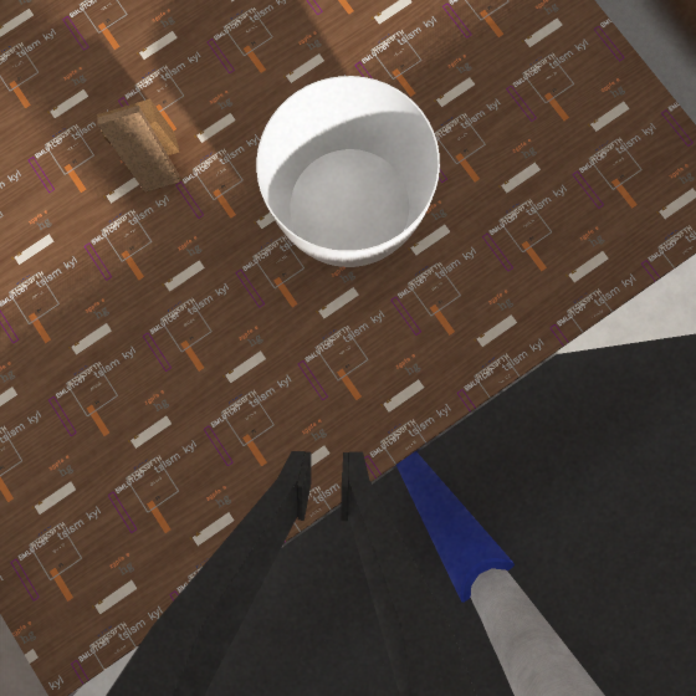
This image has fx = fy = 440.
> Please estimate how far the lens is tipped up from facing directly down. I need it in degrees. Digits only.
5
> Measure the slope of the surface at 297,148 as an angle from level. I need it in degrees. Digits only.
78
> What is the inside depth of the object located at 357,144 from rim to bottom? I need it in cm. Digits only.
12
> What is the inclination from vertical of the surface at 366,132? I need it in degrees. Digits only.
13
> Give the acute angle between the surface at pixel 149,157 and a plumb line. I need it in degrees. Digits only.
24
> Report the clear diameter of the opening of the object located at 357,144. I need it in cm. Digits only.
20
